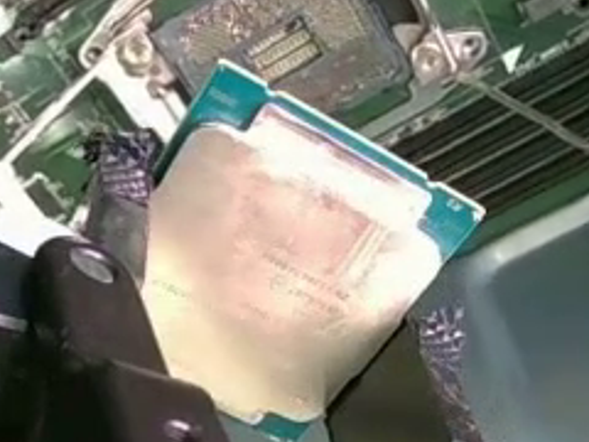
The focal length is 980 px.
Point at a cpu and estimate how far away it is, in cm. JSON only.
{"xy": [312, 239], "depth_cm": 14.0}
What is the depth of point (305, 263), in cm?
14.3
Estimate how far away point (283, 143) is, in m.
0.136
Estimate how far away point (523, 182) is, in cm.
30.3
